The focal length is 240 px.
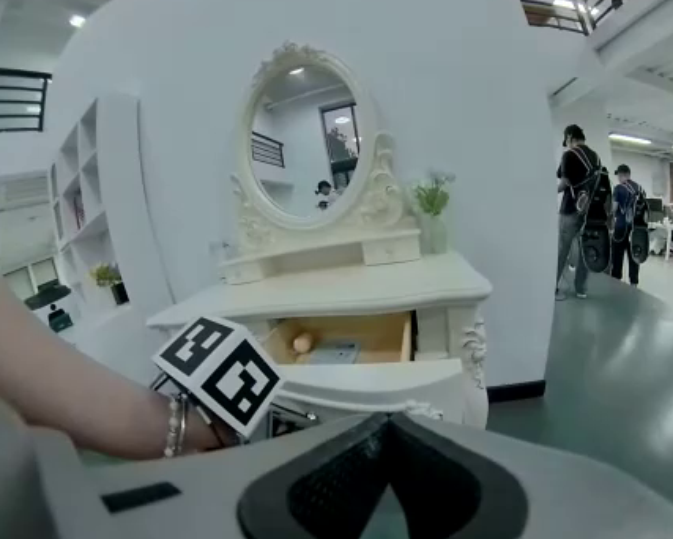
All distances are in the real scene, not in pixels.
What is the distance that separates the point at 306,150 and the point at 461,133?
54.7cm

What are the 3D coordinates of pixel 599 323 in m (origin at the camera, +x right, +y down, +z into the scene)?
(1.990, 0.367, 1.092)

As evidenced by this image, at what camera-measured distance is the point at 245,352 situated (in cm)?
18.3

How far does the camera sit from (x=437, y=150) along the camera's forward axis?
0.706m

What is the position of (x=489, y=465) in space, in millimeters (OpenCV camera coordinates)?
(42, 58, 46)

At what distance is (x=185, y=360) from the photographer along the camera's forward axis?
0.557 feet

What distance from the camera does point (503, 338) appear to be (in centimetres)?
77.3

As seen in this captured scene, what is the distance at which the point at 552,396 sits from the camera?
738 mm

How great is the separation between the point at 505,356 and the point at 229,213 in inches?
52.48

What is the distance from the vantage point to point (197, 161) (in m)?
1.019

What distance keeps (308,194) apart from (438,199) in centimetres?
48.1

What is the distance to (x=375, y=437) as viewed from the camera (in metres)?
0.080

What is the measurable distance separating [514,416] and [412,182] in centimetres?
106.0

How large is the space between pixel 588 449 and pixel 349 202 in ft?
4.380

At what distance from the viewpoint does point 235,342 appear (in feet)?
0.592

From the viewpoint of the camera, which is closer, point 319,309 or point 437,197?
point 319,309

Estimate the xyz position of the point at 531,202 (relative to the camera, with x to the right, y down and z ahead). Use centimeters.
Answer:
(66.1, -25.7, 64.2)

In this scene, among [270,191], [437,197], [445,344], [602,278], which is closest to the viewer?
[445,344]

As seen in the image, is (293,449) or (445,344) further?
(445,344)

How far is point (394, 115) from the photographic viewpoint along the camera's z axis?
715 mm

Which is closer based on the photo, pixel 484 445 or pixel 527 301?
pixel 484 445

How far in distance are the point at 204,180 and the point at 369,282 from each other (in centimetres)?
94.4

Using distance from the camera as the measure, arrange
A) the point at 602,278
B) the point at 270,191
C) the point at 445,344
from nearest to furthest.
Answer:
the point at 445,344 → the point at 270,191 → the point at 602,278
